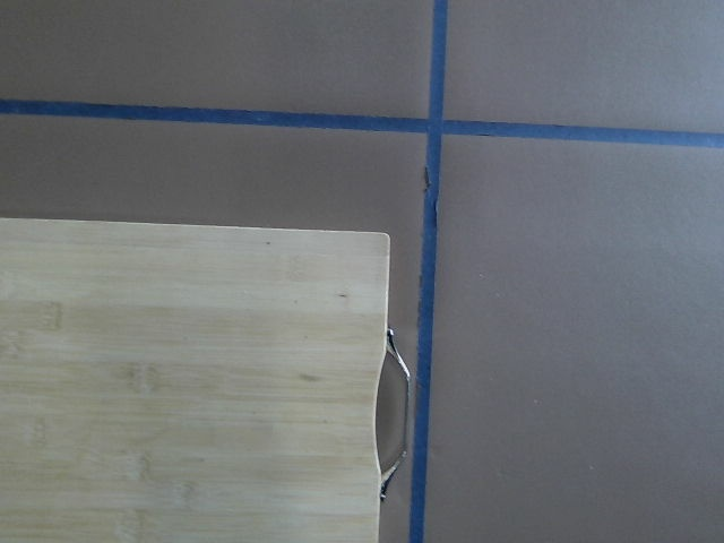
What's the range from the camera to the metal handle at 395,413? No need to be exact.
=> approx. 37 cm
what depth is the surface at 523,484 at
No need to be exact.
=> approx. 37 cm
how far between the surface at 325,493 and the metal handle at 395,413
No need to be exact.
=> approx. 7 cm
